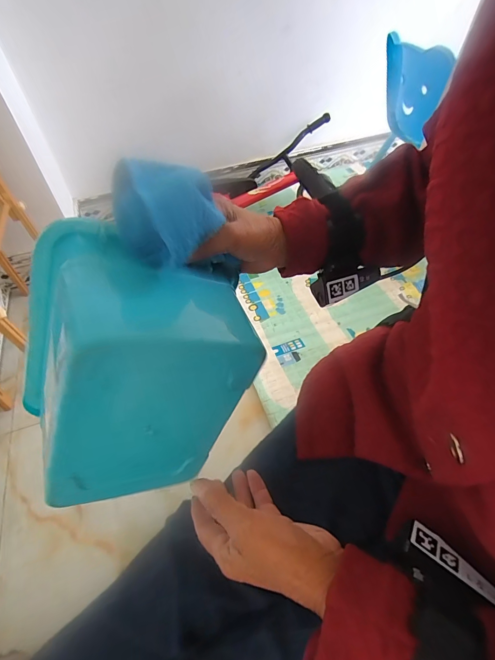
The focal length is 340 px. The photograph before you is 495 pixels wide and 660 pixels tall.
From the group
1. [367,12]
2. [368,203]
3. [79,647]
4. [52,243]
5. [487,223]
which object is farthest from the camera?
[367,12]

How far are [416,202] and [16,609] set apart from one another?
31.51 inches

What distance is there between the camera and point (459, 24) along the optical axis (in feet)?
2.766

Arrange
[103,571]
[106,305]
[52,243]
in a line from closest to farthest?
[52,243], [106,305], [103,571]

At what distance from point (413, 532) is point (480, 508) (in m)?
0.094

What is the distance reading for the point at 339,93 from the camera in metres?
1.303

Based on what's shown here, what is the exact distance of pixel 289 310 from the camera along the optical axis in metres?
0.927

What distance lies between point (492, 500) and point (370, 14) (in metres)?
1.559

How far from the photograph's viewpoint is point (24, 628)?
1.655 feet

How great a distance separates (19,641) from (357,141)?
1.808m

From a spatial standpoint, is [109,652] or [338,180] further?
[338,180]

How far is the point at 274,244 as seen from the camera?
31.5 cm

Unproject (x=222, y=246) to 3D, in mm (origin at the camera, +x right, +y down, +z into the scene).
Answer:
(-22, -73, 295)

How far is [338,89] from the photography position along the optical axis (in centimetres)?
129.1

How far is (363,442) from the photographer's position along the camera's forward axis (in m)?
0.292

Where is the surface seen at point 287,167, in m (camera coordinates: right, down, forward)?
(0.169, -0.692, 1.440)

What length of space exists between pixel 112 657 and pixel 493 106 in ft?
1.785

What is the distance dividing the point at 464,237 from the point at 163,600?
0.400 meters

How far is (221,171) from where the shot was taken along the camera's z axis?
53.00 inches

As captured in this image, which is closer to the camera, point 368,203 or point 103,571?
point 368,203

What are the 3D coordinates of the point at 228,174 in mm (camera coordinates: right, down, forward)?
(-77, -632, 1372)

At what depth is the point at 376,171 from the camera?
12.75 inches

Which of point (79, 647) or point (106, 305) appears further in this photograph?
point (79, 647)
